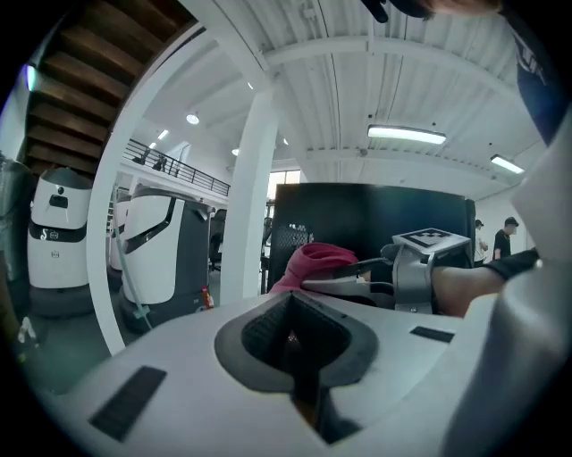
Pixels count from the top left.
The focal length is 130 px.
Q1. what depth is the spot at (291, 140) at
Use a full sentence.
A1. The distance from the camera to the spot at (291, 140) is 1.99m.

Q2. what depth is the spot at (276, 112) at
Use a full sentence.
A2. The distance from the camera to the spot at (276, 112) is 1.17m.

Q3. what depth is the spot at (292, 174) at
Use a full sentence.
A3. The distance from the camera to the spot at (292, 174) is 6.83m.

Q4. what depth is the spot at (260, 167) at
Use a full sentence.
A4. The distance from the camera to the spot at (260, 167) is 1.03m.

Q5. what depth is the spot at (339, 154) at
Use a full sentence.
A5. The distance from the camera to the spot at (339, 154) is 2.39m.

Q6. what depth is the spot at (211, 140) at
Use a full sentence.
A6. The distance from the camera to the spot at (211, 140) is 5.61m.

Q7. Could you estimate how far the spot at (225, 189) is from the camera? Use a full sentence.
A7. The distance from the camera to the spot at (225, 189) comes out to 7.49m.

